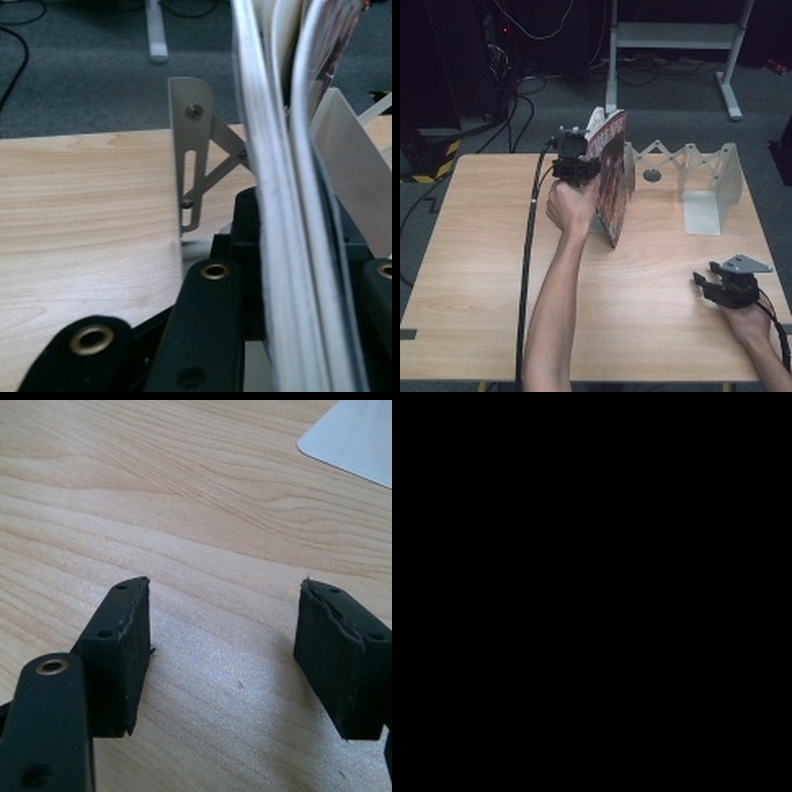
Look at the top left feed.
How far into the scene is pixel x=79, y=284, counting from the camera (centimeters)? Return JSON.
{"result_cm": 29.4}
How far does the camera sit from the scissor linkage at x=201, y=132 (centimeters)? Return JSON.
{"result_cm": 20.4}
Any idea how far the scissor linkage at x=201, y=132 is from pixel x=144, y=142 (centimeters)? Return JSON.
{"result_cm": 18.4}
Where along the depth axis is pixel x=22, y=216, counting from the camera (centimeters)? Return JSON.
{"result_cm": 32.6}
